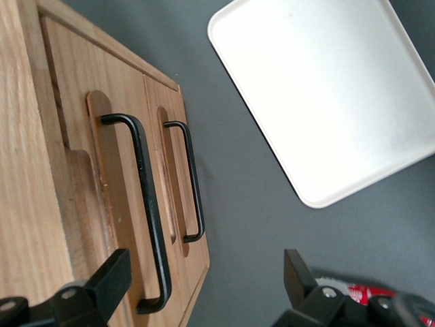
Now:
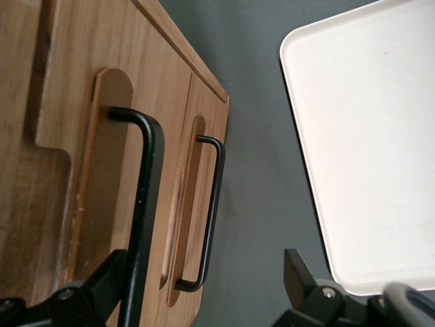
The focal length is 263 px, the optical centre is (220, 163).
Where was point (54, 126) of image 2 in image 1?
[75, 136]
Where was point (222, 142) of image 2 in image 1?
[185, 122]
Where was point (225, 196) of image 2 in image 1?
[202, 167]
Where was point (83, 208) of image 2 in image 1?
[106, 184]
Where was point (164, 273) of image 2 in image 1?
[172, 233]
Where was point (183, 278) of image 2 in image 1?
[188, 233]
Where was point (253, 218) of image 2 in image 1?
[229, 177]
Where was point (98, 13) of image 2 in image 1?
[74, 57]
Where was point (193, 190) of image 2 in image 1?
[173, 166]
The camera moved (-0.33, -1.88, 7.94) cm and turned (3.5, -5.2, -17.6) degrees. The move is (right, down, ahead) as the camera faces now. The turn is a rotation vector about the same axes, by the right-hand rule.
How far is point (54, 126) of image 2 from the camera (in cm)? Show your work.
Same point in image 1: (75, 136)
Lens distortion: small
Corrected for the turn = (75, 136) rotated by (-3.5, 5.2, 17.6) degrees = (117, 116)
Disparity in x = 117 - 54 = 63 px
Pixels from centre = 117 - 220 = -103 px
Depth = (focal length × move right - pixels from centre × move ahead) / disparity = (263 × (-0.33) - (-103) × 7.94) / 63 = (-86.79 - (-817.82)) / 63 = 731.03 / 63 = 11.6 cm
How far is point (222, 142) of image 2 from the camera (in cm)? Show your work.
Same point in image 1: (185, 122)
Lens distortion: small
Corrected for the turn = (185, 122) rotated by (-3.5, 5.2, 17.6) degrees = (220, 133)
Disparity in y = 133 - 142 = -9 px, too small to triangulate
Estimated depth ≈ 40.1 cm
